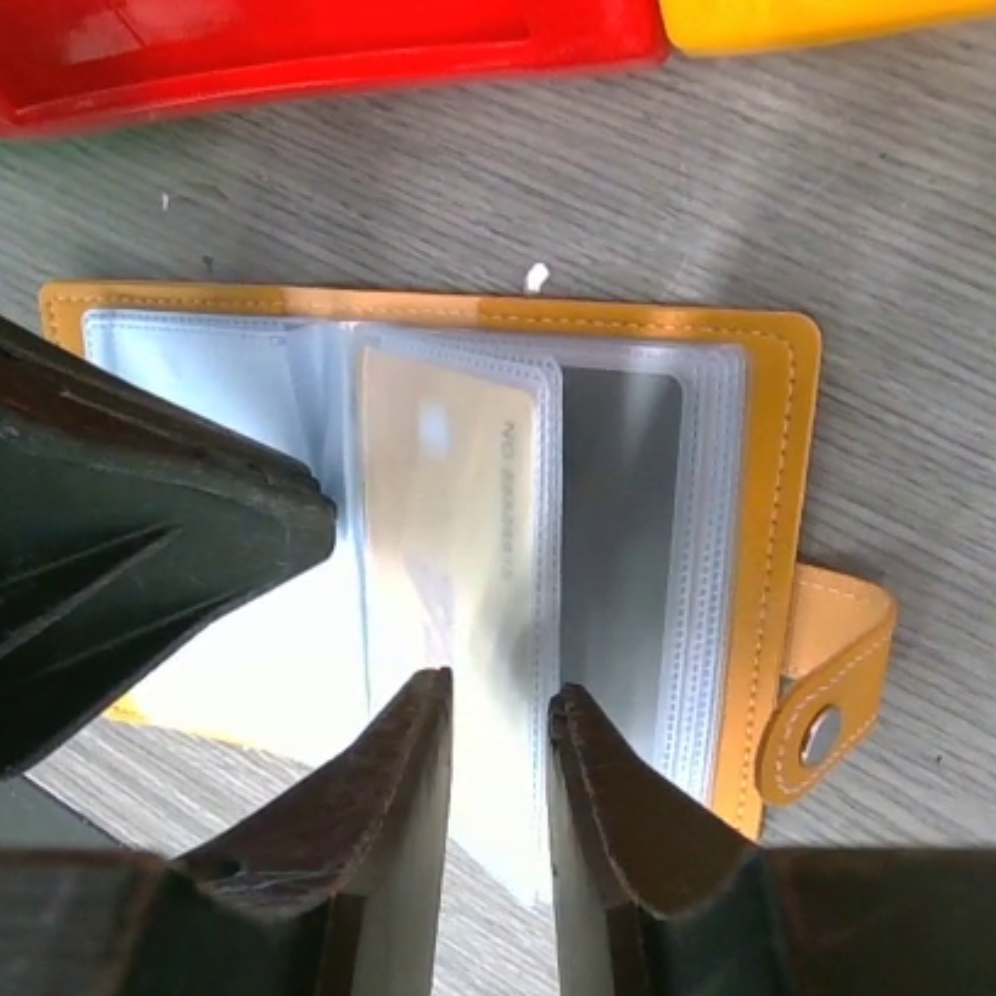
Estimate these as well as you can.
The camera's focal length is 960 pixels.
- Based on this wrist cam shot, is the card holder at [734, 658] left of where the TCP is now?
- no
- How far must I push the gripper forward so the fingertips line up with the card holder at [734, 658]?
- around 16 millimeters
